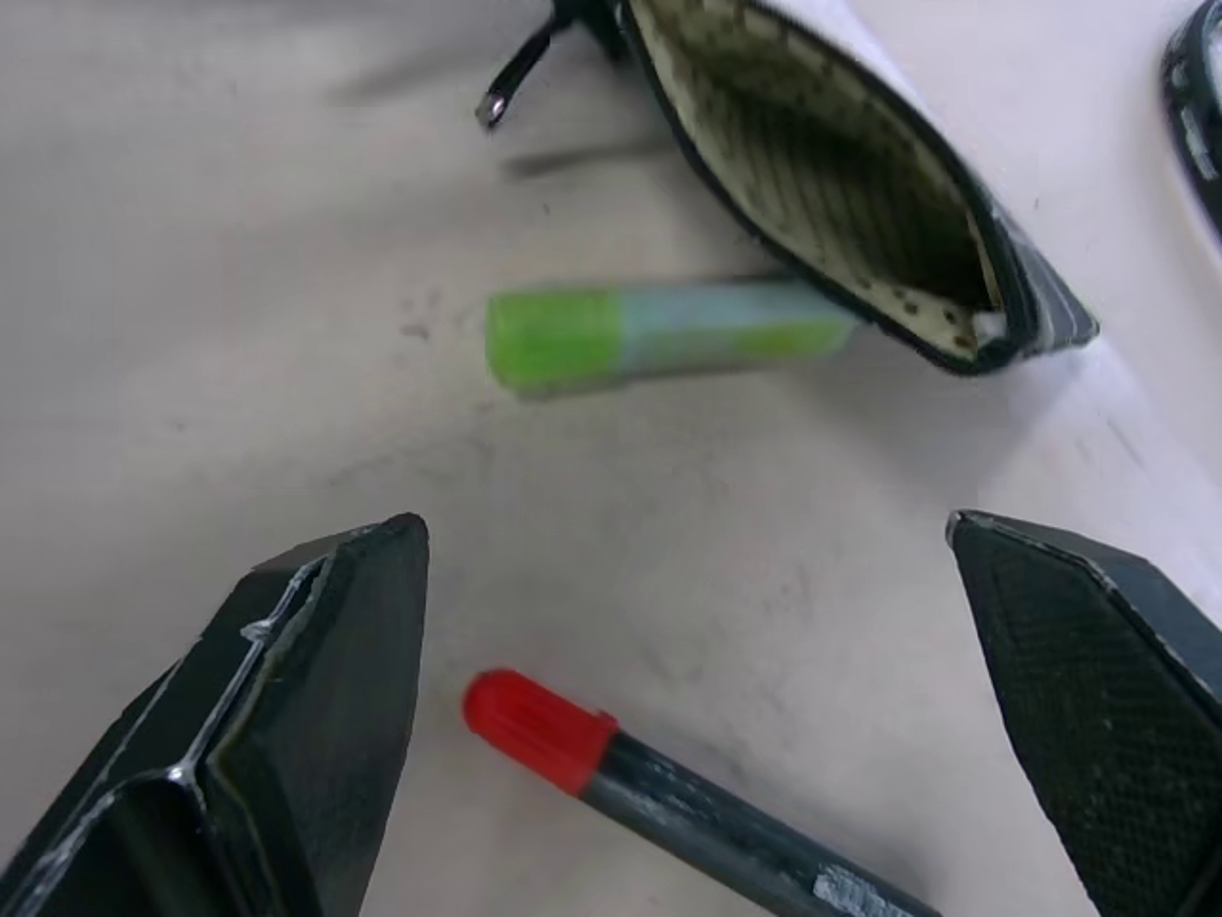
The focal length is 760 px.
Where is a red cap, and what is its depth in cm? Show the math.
Location: (554, 736)
Endpoints: (468, 688), (599, 760)
Size in the image = √((599 - 468)² + (760 - 688)²) = 149 px
Real size ≈ 2.9 cm
Distance from the camera = focal length · real size / size in the image = 760 · 2.9 / 149 = 14.8 cm
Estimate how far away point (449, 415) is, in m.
0.177
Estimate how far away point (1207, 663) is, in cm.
6.1
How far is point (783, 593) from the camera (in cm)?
17.3
